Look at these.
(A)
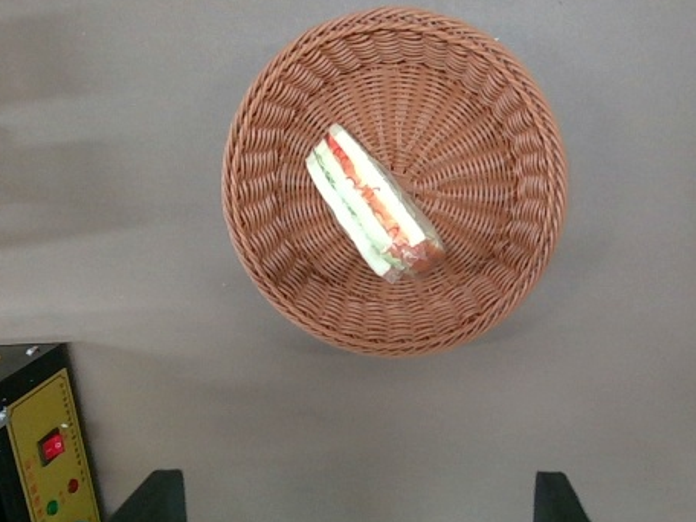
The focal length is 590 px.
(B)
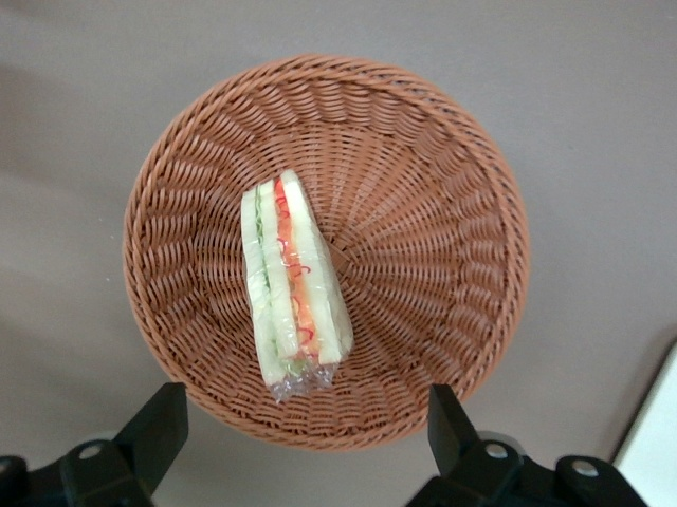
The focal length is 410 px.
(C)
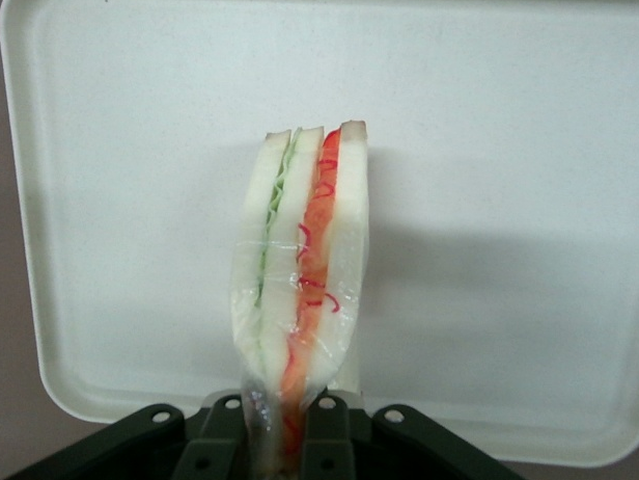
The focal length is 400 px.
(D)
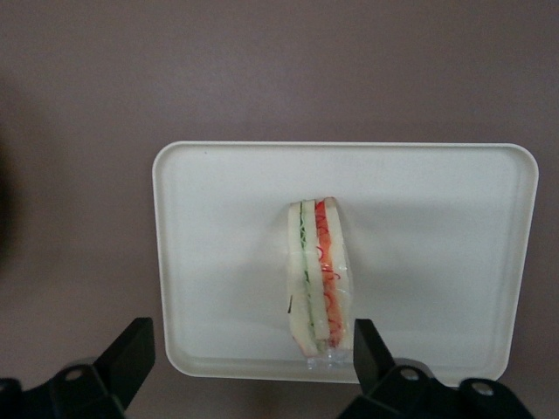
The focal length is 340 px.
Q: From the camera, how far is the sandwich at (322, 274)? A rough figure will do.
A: 12 in
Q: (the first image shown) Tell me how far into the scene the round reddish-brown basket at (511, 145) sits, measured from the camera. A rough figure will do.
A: 21 in
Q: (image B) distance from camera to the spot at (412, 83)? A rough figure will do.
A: 10 in
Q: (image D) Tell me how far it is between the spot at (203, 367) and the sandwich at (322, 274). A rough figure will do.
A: 8 in
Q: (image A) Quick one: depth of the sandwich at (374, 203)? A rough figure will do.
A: 18 in
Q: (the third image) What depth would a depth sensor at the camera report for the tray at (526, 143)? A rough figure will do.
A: 9 in
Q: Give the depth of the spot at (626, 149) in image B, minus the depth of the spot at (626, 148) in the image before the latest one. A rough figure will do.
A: 4 in
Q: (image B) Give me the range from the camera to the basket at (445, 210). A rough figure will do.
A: 13 in
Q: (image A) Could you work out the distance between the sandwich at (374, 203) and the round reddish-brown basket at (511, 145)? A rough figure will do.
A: 6 in
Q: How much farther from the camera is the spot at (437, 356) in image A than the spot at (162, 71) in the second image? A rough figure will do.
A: 11 in
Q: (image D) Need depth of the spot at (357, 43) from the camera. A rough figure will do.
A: 12 in
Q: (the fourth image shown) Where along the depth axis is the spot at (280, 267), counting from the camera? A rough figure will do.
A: 14 in
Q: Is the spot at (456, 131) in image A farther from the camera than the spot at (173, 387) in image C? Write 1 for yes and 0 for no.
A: 1
